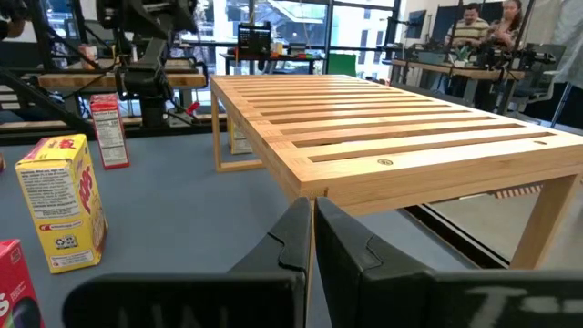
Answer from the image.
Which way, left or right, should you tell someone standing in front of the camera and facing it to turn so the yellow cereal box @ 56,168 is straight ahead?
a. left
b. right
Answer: b
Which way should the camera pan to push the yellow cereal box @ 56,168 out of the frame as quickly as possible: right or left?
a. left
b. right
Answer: b
